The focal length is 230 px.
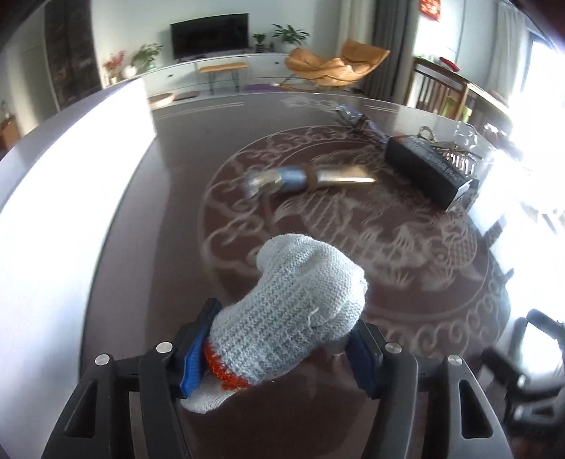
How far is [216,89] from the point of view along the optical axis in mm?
2216

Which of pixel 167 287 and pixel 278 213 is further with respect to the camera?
pixel 278 213

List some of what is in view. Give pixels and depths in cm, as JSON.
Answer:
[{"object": "rolled grey knit glove", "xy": [301, 303], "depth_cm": 8.5}, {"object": "dark table", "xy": [180, 211], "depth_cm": 20.4}]

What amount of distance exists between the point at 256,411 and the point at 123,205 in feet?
0.780

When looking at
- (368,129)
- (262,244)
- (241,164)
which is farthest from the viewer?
(368,129)

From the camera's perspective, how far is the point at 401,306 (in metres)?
0.140

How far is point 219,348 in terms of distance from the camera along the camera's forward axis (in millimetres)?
78

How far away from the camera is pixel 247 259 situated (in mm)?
172

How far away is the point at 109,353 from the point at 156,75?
9.870 feet

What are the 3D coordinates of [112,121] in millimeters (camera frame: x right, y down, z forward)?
(-194, -131, 186)

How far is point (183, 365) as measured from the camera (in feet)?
0.208

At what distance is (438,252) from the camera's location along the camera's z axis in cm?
17.4

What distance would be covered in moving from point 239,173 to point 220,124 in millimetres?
153

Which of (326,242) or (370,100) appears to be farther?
(370,100)

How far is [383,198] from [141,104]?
340 millimetres

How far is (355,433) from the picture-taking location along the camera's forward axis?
9.1cm

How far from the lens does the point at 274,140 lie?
29.8 cm

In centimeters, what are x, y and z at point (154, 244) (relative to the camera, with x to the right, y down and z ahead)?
(-11.2, 1.2, 17.7)
